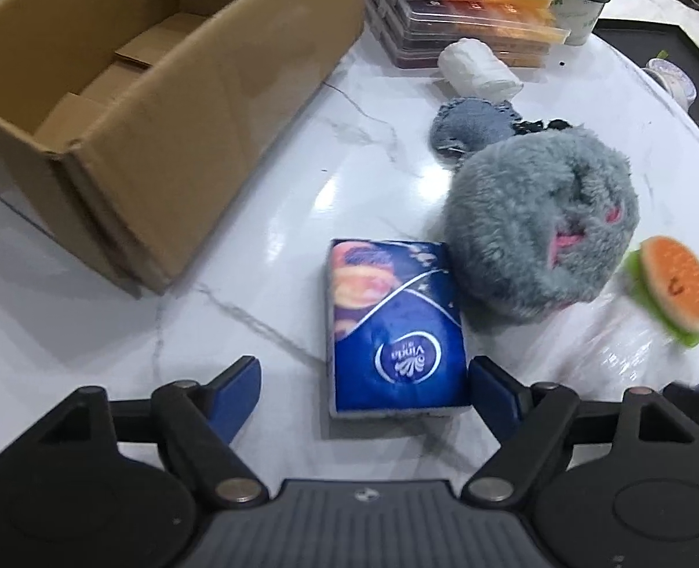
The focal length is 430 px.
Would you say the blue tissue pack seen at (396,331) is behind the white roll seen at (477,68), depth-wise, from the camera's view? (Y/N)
N
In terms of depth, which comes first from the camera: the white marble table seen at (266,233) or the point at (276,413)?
the point at (276,413)
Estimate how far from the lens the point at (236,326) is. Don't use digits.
seven inches
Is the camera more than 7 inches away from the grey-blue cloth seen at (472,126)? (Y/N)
Y
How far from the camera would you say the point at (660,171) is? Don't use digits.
ten inches
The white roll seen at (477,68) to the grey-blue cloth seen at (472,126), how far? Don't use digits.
two inches
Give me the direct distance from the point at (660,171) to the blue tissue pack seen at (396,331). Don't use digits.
ten inches
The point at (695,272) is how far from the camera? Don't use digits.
seven inches
